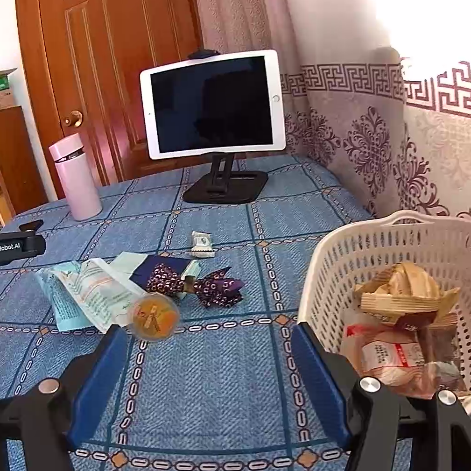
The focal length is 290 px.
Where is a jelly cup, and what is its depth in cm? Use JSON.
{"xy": [153, 313], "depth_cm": 24.3}
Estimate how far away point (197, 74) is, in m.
0.400
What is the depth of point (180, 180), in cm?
60.0
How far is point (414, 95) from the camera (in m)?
0.179
